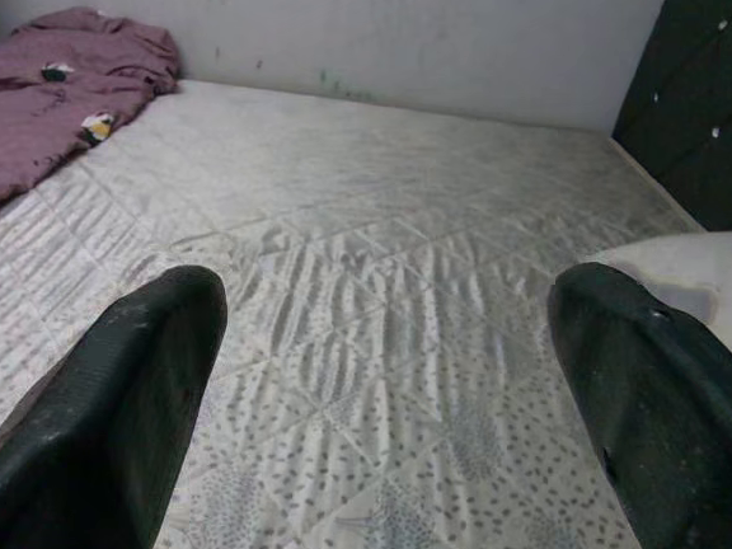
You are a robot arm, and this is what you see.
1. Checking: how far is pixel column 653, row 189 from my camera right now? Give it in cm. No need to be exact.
118 centimeters
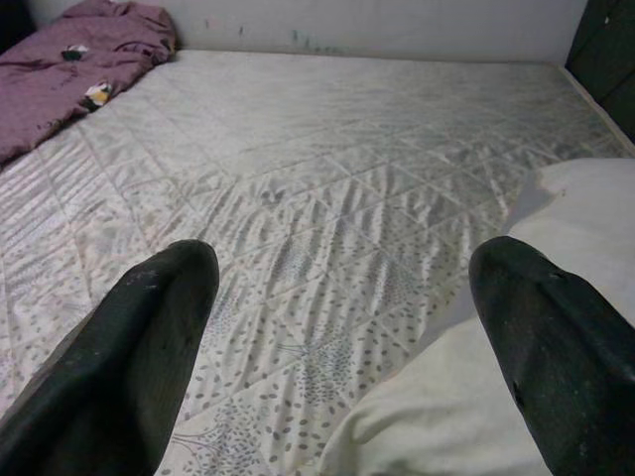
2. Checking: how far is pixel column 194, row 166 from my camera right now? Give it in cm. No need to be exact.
79 centimeters
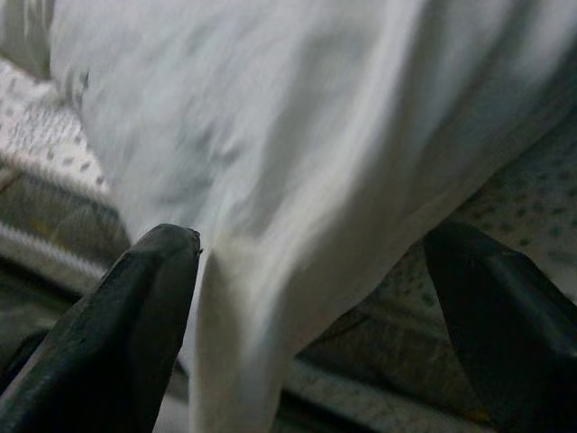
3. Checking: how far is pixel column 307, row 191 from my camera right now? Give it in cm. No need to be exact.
9 centimeters
